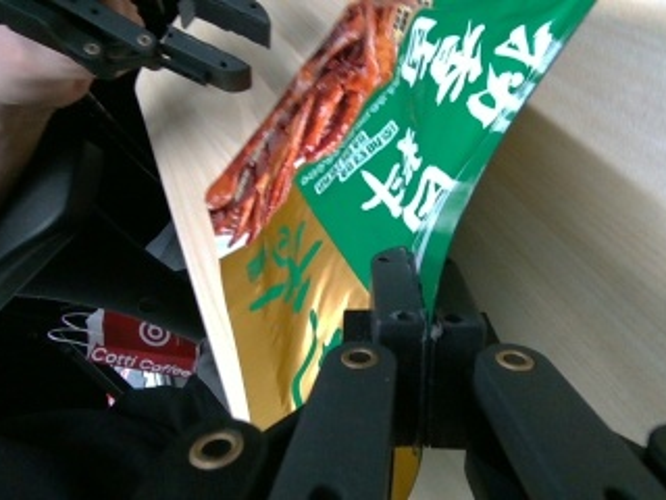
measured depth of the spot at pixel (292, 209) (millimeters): 197
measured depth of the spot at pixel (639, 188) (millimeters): 119
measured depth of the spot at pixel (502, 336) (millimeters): 132
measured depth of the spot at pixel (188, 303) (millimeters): 482
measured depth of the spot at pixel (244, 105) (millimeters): 279
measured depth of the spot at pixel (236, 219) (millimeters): 228
